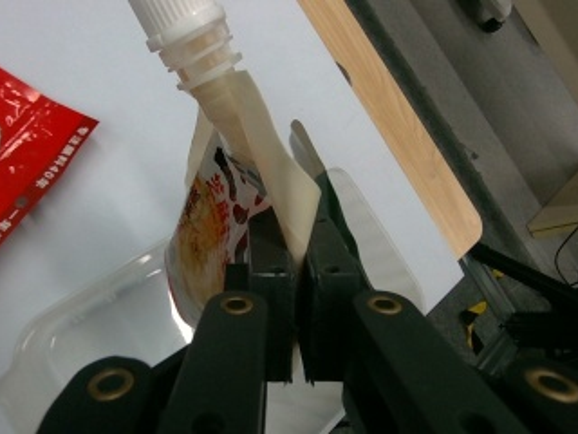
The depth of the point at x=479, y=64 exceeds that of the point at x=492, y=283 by 27.2 cm.
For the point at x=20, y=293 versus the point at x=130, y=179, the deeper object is the point at x=130, y=179.
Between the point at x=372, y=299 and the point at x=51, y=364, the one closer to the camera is the point at x=372, y=299.
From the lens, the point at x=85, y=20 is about 31.1 cm away.
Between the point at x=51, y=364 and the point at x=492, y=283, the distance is 135.4 cm.
